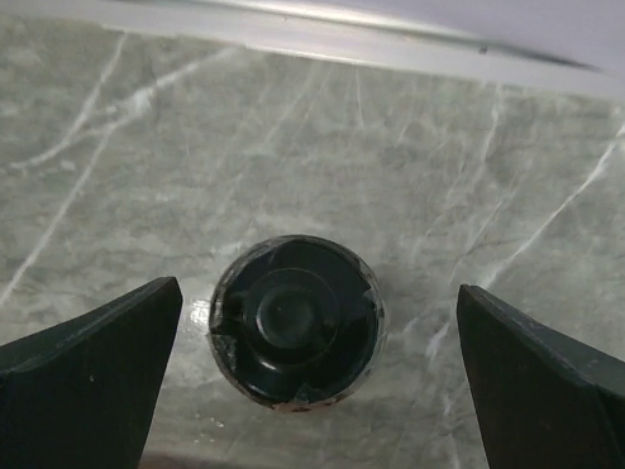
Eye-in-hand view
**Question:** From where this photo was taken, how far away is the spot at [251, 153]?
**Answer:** 28.4 cm

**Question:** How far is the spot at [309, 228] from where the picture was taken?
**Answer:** 27.5 cm

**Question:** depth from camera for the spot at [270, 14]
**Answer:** 29.9 cm

